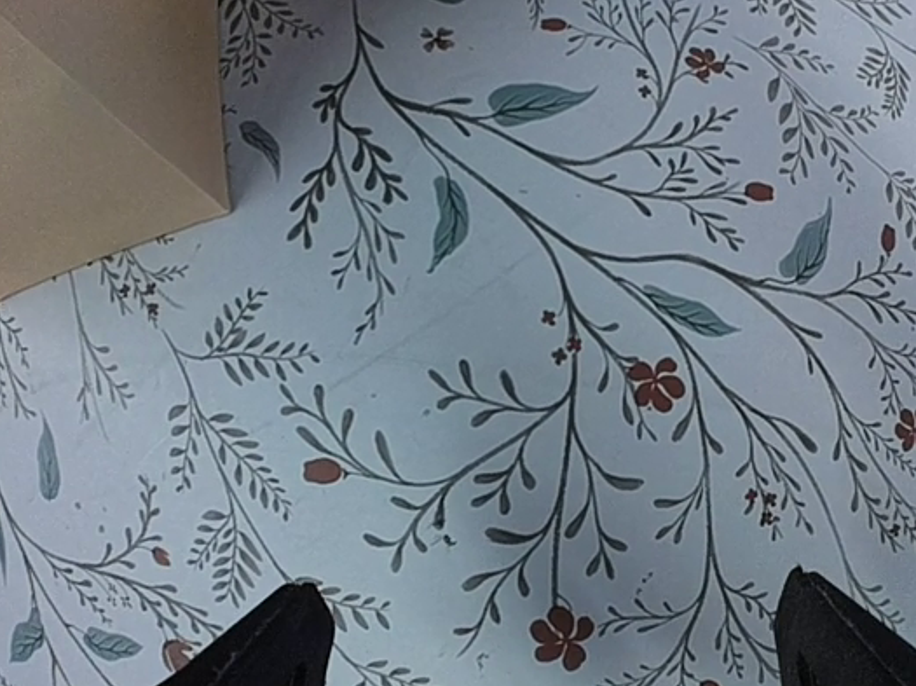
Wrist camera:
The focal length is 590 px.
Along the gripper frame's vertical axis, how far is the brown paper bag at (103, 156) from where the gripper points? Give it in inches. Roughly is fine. The gripper's vertical error to the brown paper bag at (103, 156), expressed in its own frame, is 3 in up.
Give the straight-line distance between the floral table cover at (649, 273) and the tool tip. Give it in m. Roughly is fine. About 0.10 m from the floral table cover at (649, 273).
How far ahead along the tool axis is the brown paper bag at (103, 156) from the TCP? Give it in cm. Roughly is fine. That'd be 5 cm.
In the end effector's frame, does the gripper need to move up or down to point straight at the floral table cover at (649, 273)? In gripper coordinates, the vertical direction toward the floral table cover at (649, 273) is up.
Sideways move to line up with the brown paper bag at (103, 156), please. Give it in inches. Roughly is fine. That's 4 in left.
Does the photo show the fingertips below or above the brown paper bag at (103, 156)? In the photo, the fingertips are below the brown paper bag at (103, 156).
